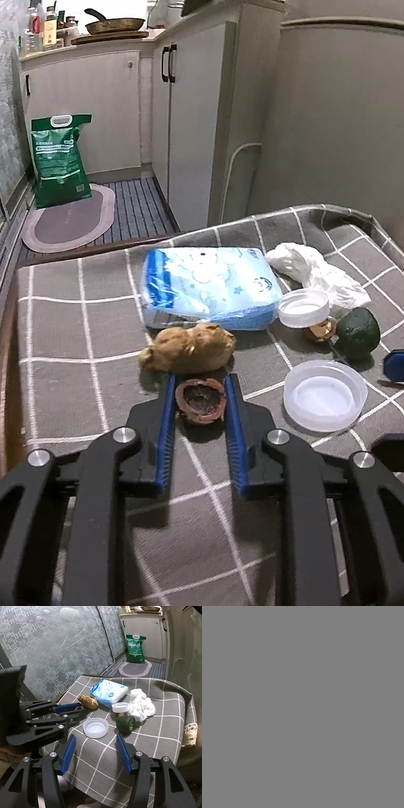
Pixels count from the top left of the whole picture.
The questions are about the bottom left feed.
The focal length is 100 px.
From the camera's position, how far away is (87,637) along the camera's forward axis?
0.64 meters

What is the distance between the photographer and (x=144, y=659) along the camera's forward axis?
1.20 meters

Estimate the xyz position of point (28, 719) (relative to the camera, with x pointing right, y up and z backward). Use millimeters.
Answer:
(-108, -18, -112)

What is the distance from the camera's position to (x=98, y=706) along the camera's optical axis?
197mm

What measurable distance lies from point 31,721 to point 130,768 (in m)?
0.14

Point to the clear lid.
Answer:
(95,725)

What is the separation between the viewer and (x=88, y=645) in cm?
68.0

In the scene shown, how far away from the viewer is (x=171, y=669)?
0.37 m

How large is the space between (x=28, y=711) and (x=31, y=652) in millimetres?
467

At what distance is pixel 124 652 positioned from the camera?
4.178 ft

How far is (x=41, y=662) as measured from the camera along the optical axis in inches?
17.24

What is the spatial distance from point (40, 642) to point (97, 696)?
1.713ft

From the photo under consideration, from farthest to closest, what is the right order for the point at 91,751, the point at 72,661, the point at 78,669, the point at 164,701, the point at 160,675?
the point at 160,675 → the point at 78,669 → the point at 72,661 → the point at 164,701 → the point at 91,751

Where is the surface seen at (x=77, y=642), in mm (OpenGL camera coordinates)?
(-167, 493, -586)

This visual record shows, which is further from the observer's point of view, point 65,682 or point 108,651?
point 108,651

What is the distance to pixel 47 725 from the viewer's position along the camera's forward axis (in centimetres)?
12.1

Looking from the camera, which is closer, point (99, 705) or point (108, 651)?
point (99, 705)

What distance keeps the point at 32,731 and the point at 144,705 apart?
17.1 centimetres
